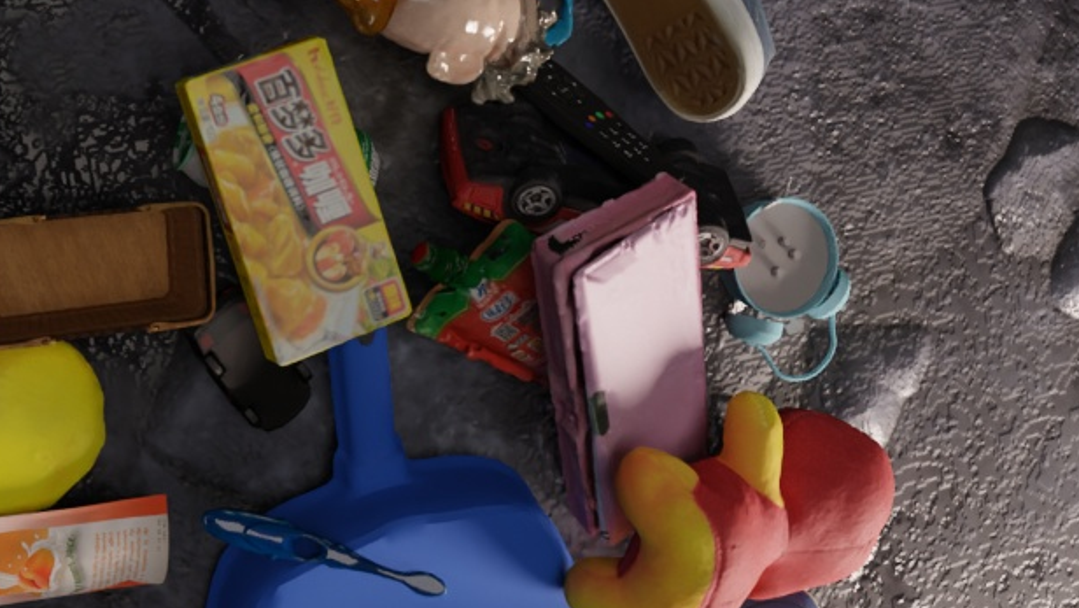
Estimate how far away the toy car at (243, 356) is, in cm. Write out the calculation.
Opposite edges: (209, 321), (296, 416)
True size ≈ 6.9 cm
Size in the image = √((296 - 209)² + (416 - 321)²) = 129 px
Focal length ≈ 1610 px
Depth = focal length · true size / size in the image = 1610 · 6.9 / 129 = 86.1 cm
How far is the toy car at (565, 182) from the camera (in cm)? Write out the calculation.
Opposite edges: (441, 179), (751, 243)
True size ≈ 18.1 cm
Size in the image = √((751 - 441)² + (243 - 179)²) = 317 px
Depth = focal length · true size / size in the image = 1610 · 18.1 / 317 = 91.9 cm
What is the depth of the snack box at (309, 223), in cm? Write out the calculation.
Opposite edges: (251, 57), (345, 343)
True size ≈ 15.2 cm
Size in the image = √((345 - 251)² + (343 - 57)²) = 301 px
Depth = focal length · true size / size in the image = 1610 · 15.2 / 301 = 81.3 cm
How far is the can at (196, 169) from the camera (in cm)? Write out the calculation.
Opposite edges: (171, 151), (382, 164)
True size ≈ 11.2 cm
Size in the image = √((382 - 171)² + (164 - 151)²) = 211 px
Depth = focal length · true size / size in the image = 1610 · 11.2 / 211 = 85.5 cm
